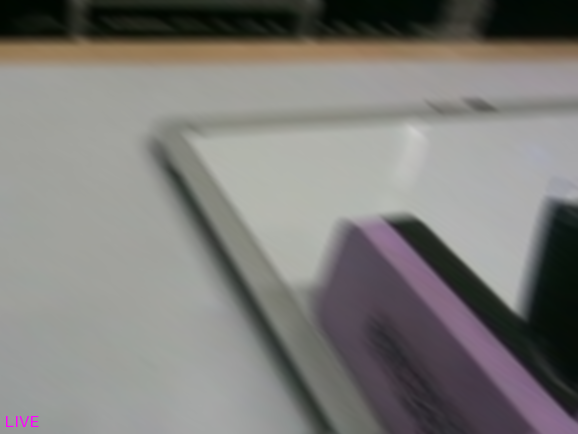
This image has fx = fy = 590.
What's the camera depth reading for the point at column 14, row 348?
About 20.2 centimetres.

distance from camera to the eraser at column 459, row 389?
About 17.6 centimetres.

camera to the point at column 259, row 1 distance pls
About 186.8 centimetres.

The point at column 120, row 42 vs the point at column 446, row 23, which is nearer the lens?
The point at column 120, row 42.

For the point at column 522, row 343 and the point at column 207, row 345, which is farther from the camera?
The point at column 207, row 345.

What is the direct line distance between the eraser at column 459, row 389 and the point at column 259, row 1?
About 185.0 centimetres.

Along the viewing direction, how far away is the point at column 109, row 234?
About 26.3 centimetres.

